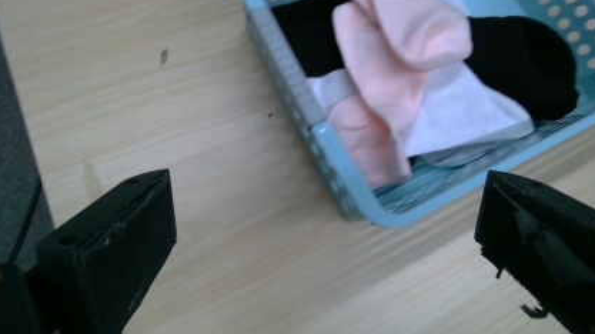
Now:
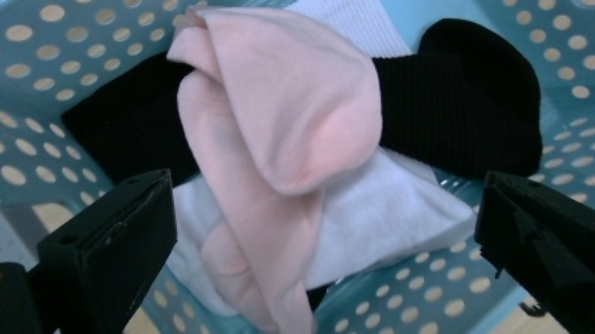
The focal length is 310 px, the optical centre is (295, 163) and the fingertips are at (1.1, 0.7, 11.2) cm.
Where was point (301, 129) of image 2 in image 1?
[427, 27]
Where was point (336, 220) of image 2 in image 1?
[428, 110]
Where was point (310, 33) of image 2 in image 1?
out of view
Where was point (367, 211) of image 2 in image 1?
[452, 107]
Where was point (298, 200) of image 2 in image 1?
[409, 84]
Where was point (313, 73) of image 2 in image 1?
[433, 4]
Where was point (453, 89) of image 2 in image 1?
[518, 42]
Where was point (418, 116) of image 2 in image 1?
[494, 53]
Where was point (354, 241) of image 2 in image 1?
[440, 128]
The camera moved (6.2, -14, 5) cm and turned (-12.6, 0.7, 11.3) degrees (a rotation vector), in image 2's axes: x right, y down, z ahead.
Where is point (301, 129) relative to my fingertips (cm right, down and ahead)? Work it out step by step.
Match in image 1: (427, 27)
Lens distortion: small
Corrected for the turn = (427, 27) rotated by (12.6, -0.7, -11.3) degrees = (401, -91)
Disparity in y = -91 − 129 = -220 px
Pixels from centre = -91 − 163 = -254 px
Depth = (focal length × move down − pixels from centre × move ahead) / disparity = (310 × (-14) − (-254) × 5) / (-220) = (-4340 − (-1270)) / (-220) = -3070 / (-220) = 14.0 cm
Right of the camera = (x − centre x) × depth / focal length = (301 − 295) × 14.0 / 310 = 0.3 cm
Down from the camera = (y − centre y) × depth / focal length = (129 − 163) × 14.0 / 310 = -1.5 cm
From the fingertips = (right, down, depth) − fingertips = (0.3, -1.5, 14.0) − (1.1, 0.7, 11.2) = (-0.8, -2.2, 2.8) cm
Between the fingers? no
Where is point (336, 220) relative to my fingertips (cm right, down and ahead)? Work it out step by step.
Match in image 1: (428, 110)
Lens distortion: small
Corrected for the turn = (428, 110) rotated by (12.6, -0.7, -11.3) degrees = (412, 9)
Disparity in y = 9 − 220 = -211 px
Pixels from centre = 9 − 163 = -154 px
Depth = (focal length × move down − pixels from centre × move ahead) / disparity = (310 × (-14) − (-154) × 5) / (-211) = (-4340 − (-770)) / (-211) = -3570 / (-211) = 16.9 cm
Right of the camera = (x − centre x) × depth / focal length = (336 − 295) × 16.9 / 310 = 2.2 cm
Down from the camera = (y − centre y) × depth / focal length = (220 − 163) × 16.9 / 310 = 3.1 cm
From the fingertips = (right, down, depth) − fingertips = (2.2, 3.1, 16.9) − (1.1, 0.7, 11.2) = (1.1, 2.4, 5.7) cm
Between the fingers? no
